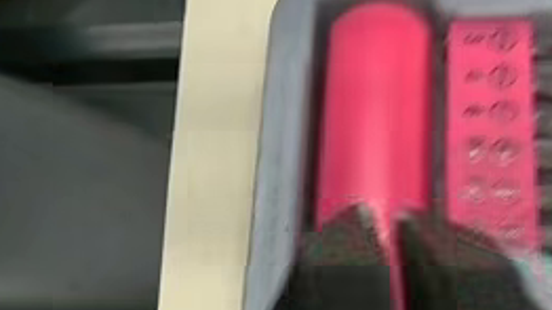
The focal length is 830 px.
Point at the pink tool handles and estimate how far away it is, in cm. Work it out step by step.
Location: (378, 112)
Edges: (318, 120), (430, 123)
Size in pixels = √((430 − 318)² + (123 − 120)²) = 112 px
Actual size ≈ 2.1 cm
Depth = focal length × actual size ÷ size in pixels = 830 × 2.1 ÷ 112 = 15.6 cm
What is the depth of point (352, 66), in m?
0.15
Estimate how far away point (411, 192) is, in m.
0.14
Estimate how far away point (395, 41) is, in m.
0.16
